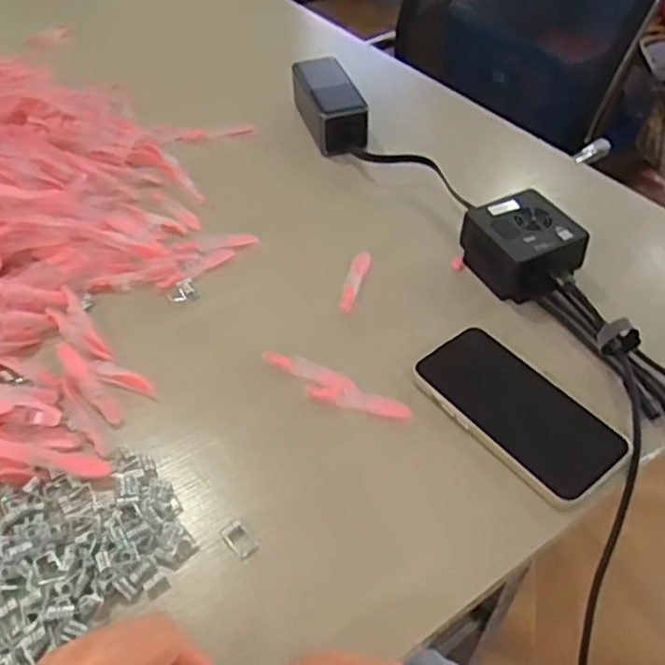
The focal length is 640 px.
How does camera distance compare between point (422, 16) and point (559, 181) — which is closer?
point (559, 181)

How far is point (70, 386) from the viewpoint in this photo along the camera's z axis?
47.1 cm

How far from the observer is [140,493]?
41.3 cm

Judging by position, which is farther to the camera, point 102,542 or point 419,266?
point 419,266

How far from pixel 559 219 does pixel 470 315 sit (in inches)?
4.16

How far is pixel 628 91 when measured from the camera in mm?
1682

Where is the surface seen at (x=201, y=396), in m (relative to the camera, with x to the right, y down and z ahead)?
(-0.097, 0.047, 0.474)

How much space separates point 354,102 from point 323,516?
434 mm

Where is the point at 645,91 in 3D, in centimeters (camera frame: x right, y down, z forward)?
(80.7, -62.2, 165.8)

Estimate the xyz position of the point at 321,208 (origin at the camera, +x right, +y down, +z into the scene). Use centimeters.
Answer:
(-1.0, -12.0, 62.4)

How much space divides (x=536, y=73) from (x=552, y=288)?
127.6cm

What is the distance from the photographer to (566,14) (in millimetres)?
1749

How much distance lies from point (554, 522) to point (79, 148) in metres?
0.55

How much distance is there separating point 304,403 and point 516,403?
0.15 meters

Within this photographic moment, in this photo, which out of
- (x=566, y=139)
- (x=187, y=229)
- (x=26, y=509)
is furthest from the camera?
(x=566, y=139)

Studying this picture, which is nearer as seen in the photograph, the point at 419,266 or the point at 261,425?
the point at 261,425

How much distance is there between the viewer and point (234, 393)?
0.47m

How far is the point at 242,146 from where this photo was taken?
2.286 feet

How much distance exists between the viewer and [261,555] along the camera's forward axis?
39.1cm

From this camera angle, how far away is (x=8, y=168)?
580mm

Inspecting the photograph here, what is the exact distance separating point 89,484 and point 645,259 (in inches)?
20.91

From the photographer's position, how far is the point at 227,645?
1.173 ft

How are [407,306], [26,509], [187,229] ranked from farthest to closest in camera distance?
[187,229] > [407,306] > [26,509]
